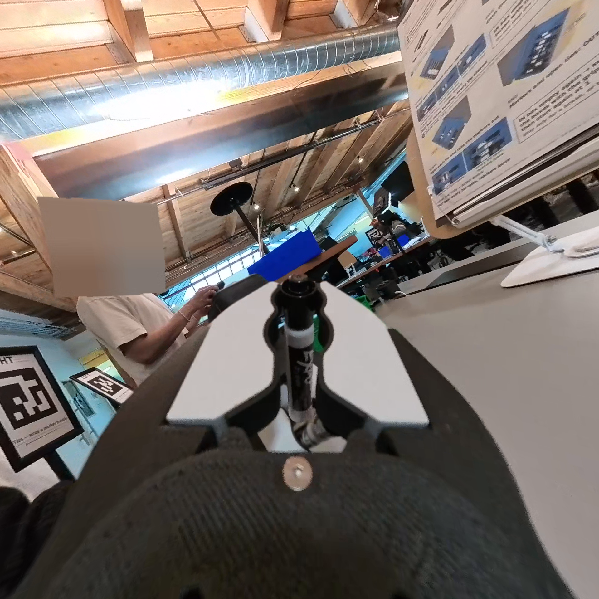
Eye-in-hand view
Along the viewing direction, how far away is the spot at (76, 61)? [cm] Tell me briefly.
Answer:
The camera sees the spot at (76, 61) at a depth of 193.5 cm.
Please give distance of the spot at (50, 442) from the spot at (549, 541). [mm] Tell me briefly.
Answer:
Between the spot at (50, 442) and the spot at (549, 541), the distance is 981 mm.
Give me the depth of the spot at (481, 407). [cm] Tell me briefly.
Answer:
The spot at (481, 407) sits 23.3 cm from the camera.
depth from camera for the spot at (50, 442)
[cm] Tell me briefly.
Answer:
The spot at (50, 442) sits 66.1 cm from the camera.
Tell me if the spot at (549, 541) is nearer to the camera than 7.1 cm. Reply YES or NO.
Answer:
NO
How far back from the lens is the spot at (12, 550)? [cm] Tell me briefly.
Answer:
The range from the camera to the spot at (12, 550) is 22.1 cm.
